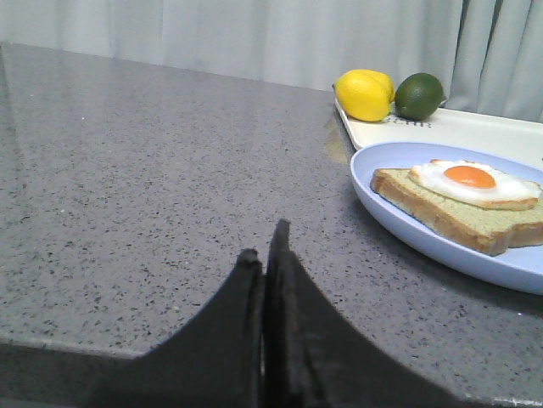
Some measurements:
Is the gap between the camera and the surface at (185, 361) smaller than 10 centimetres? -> yes
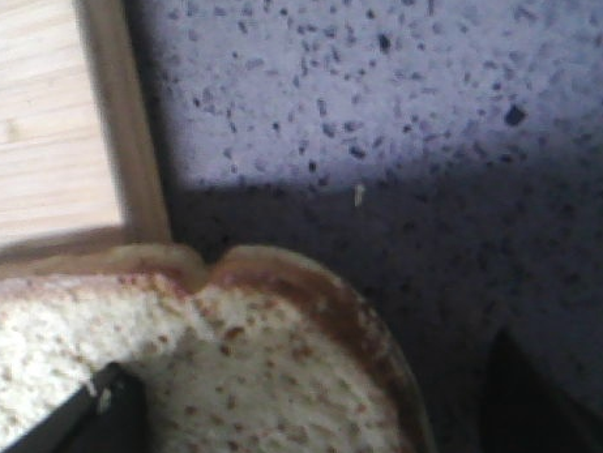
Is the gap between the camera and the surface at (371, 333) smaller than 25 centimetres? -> yes
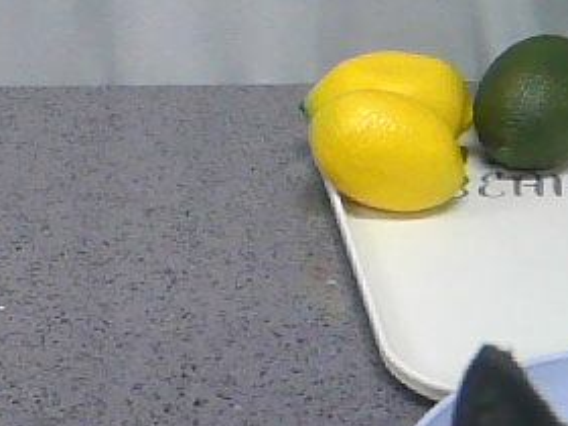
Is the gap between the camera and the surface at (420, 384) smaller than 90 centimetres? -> yes
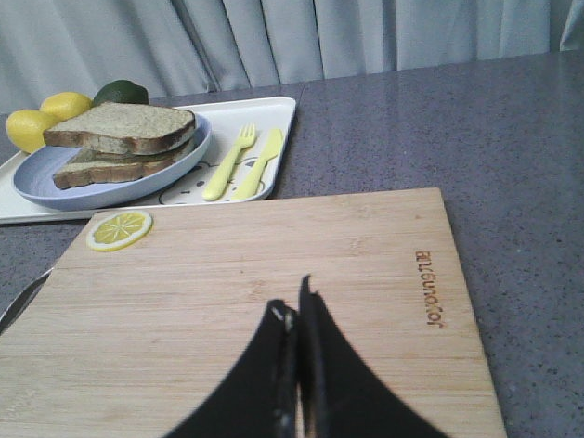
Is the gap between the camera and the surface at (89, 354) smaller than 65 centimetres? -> yes
